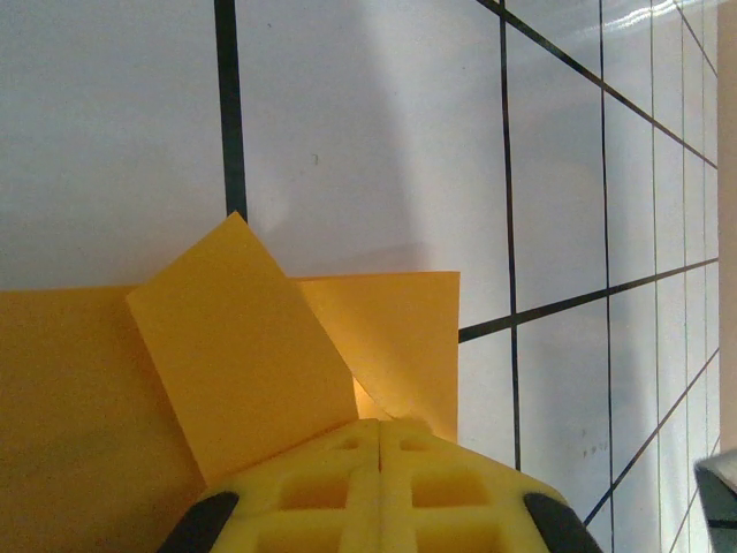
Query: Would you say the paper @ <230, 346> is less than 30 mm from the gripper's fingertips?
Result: no
